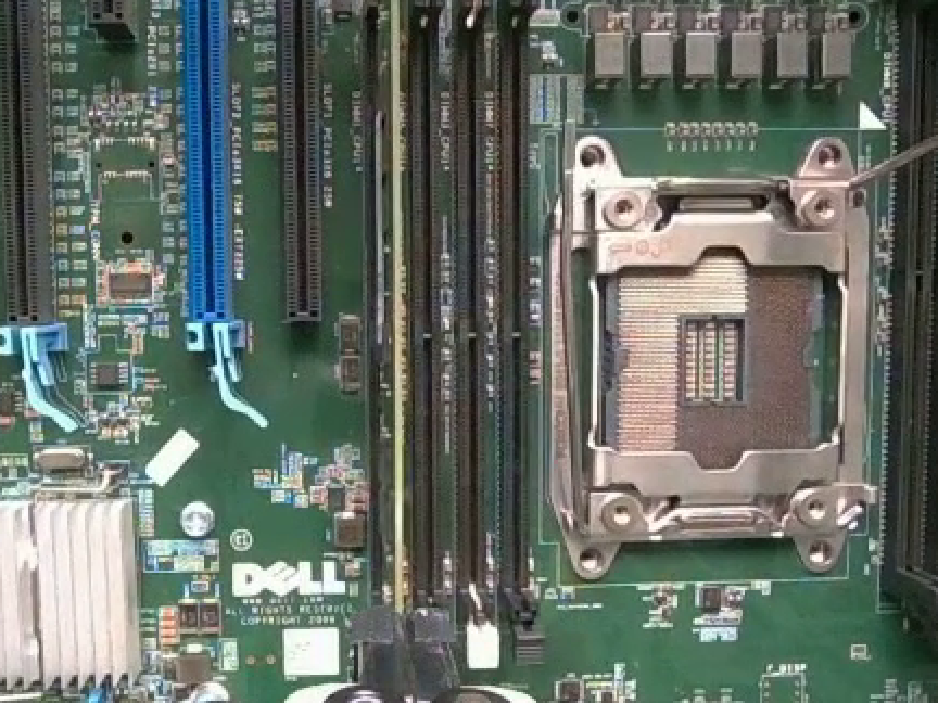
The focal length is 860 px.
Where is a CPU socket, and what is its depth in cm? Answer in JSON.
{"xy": [708, 300], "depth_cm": 20.0}
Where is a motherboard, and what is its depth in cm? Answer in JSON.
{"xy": [498, 298], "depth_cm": 19.9}
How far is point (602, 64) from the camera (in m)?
0.192
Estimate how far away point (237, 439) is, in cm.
20.1
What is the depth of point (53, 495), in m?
0.200
